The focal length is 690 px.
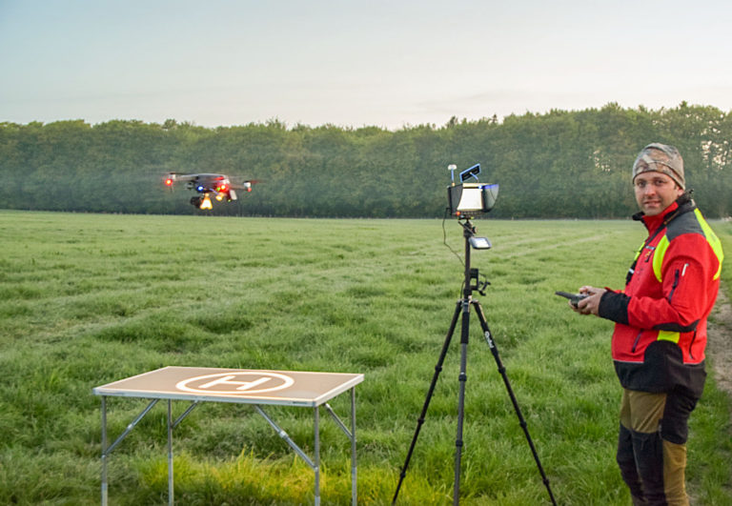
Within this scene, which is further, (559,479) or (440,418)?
(440,418)

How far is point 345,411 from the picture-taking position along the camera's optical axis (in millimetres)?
6602

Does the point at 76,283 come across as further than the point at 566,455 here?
Yes

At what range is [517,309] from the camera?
12.4 meters

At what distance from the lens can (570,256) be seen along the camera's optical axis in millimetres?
24422

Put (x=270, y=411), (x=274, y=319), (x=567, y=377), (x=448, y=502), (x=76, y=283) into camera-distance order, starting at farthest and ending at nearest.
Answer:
(x=76, y=283)
(x=274, y=319)
(x=567, y=377)
(x=270, y=411)
(x=448, y=502)

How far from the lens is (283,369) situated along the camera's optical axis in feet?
26.8

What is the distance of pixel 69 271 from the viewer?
15.9 meters

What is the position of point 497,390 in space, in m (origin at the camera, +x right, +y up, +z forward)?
(1.32, -1.38, 6.92)

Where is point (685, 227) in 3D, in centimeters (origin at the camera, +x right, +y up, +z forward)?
(148, 12, 317)

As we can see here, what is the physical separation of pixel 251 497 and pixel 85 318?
737 centimetres

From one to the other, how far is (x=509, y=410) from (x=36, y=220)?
134 ft

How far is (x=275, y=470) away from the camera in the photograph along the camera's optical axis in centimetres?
505

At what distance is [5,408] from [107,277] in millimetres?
9196

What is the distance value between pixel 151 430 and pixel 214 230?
30.1 meters

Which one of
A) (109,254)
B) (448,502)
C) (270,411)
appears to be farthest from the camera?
(109,254)

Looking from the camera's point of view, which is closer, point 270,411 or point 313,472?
point 313,472

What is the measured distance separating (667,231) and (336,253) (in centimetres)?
2039

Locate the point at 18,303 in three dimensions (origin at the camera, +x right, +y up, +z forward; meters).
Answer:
(-5.86, -0.85, 11.58)

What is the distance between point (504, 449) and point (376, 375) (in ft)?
8.31

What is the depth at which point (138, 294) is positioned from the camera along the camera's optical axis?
12.9 m

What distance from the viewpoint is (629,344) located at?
3344 millimetres

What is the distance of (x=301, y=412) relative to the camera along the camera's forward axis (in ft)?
21.7
